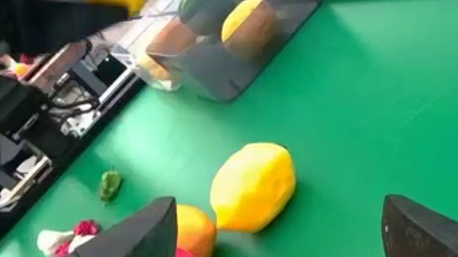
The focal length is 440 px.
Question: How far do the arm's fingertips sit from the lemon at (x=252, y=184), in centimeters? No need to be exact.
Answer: Roughly 20 centimetres.

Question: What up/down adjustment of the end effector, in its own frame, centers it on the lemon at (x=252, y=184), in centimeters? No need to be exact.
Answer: Down 8 centimetres.

